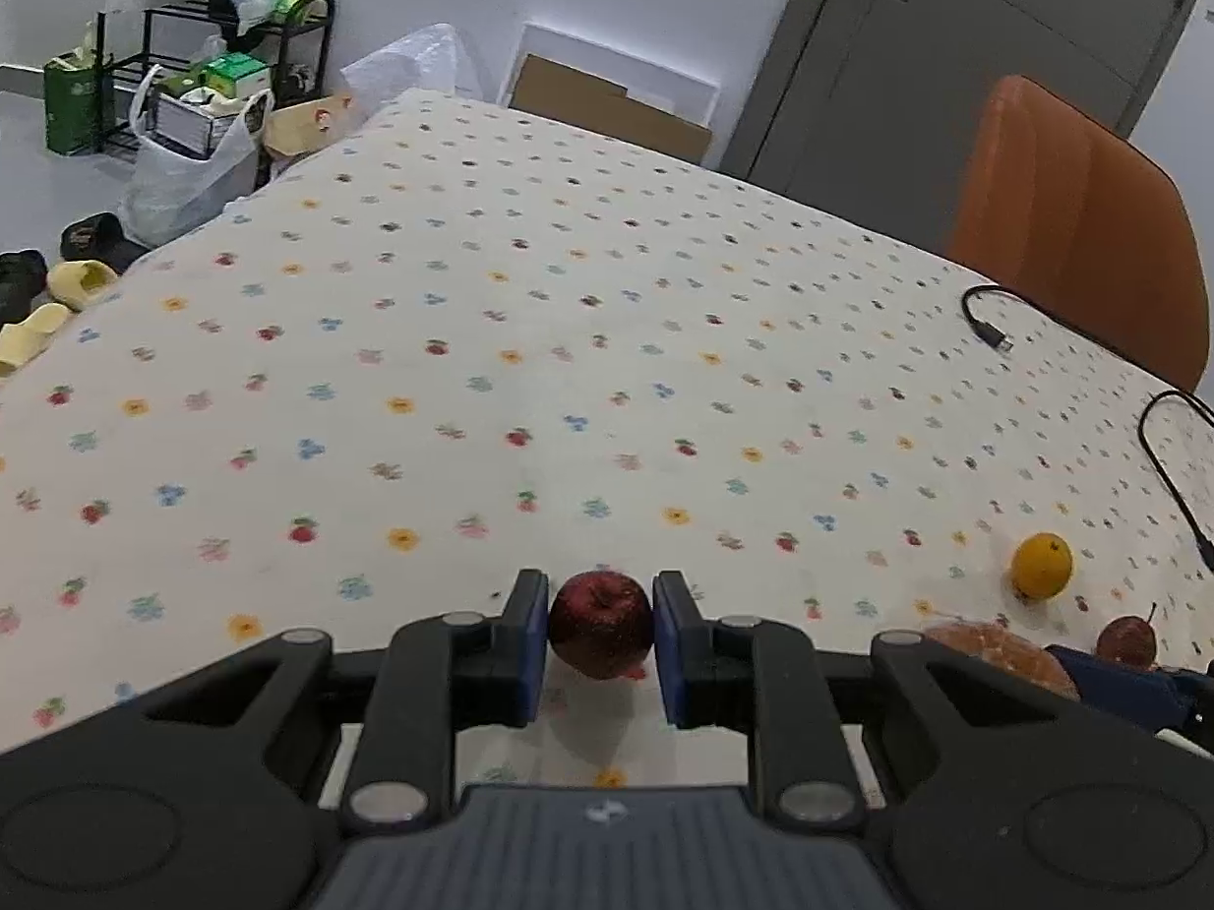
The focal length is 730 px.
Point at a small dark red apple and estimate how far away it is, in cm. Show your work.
Pixel: (600, 624)
Edge pixels: (601, 570), (601, 680)
Apparent size = 680 - 570 = 110 px
Real size: about 2.2 cm
Distance = focal length * real size / apparent size = 730 * 2.2 / 110 = 14.6 cm
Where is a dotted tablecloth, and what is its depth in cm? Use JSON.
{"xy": [515, 368], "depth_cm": 24.7}
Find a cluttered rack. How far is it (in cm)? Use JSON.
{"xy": [219, 43], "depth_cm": 137.8}
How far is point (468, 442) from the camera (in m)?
0.214
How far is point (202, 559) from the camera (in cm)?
15.6
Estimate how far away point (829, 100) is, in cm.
148.0
